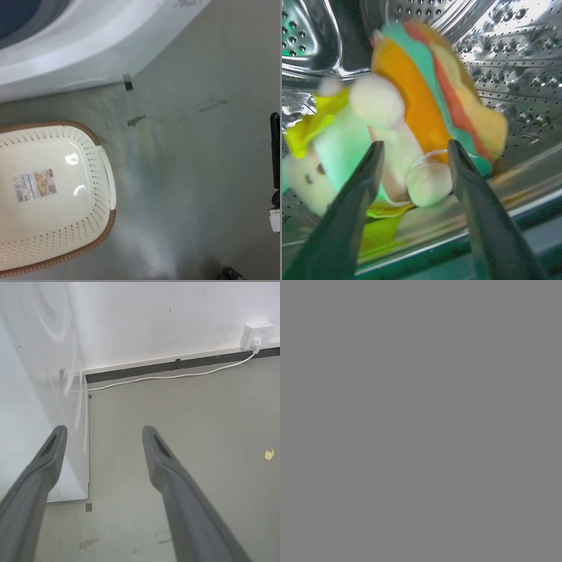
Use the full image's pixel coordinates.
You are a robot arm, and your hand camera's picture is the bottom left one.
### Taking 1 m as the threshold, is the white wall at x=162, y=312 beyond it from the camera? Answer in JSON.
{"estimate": false}

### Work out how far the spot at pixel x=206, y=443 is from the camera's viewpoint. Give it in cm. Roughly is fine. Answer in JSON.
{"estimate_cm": 61}

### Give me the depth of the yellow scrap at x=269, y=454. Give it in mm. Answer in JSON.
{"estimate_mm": 592}

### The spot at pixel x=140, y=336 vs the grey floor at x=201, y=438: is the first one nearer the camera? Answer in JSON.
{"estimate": false}

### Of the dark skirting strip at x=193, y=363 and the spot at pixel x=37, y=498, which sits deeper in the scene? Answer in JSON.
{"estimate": "dark skirting strip at x=193, y=363"}

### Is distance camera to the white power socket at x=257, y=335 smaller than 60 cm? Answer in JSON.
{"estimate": false}

